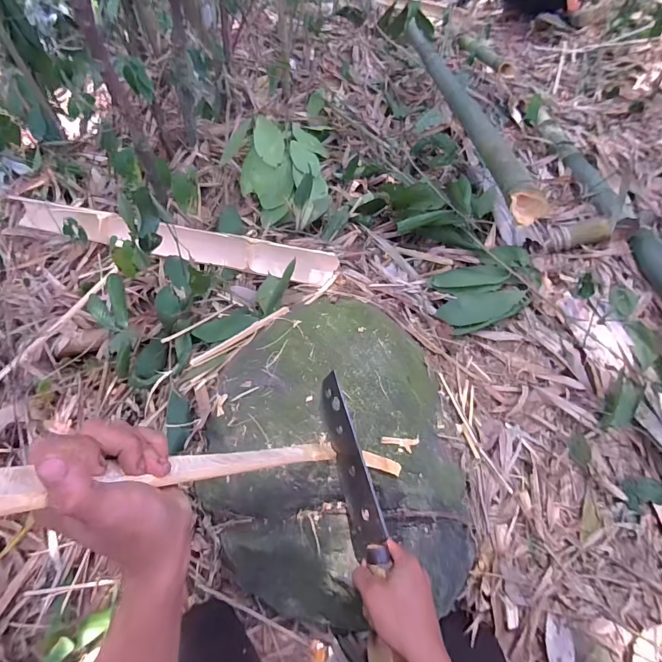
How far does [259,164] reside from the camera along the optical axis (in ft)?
3.511

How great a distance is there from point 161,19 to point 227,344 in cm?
138.3

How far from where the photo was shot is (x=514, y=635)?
0.658 meters

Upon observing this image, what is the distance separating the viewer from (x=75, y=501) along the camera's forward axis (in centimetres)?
21.9

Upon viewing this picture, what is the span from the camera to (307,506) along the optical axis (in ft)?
1.902

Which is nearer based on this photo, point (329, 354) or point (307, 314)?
point (329, 354)

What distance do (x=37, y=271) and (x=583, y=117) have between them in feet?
6.386

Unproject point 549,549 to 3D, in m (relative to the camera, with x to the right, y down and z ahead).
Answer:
(0.347, 0.344, 0.674)

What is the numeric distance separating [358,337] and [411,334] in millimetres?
197

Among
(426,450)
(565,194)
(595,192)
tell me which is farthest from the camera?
(565,194)

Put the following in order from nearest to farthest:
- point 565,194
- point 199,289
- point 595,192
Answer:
point 199,289 < point 595,192 < point 565,194

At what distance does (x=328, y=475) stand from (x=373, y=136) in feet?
3.668

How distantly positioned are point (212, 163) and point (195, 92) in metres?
0.203

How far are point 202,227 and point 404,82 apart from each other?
3.308 ft

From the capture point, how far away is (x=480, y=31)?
6.190ft

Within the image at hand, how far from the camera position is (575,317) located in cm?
87.1

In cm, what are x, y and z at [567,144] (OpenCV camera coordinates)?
(75.6, -60.3, 122.8)

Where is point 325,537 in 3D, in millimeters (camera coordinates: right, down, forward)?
(-9, 281, 577)

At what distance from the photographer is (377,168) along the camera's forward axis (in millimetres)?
1171

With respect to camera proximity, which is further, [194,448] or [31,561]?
[31,561]

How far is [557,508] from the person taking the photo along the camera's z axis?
0.717 metres

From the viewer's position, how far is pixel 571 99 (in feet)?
5.075

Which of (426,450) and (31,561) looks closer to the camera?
(426,450)
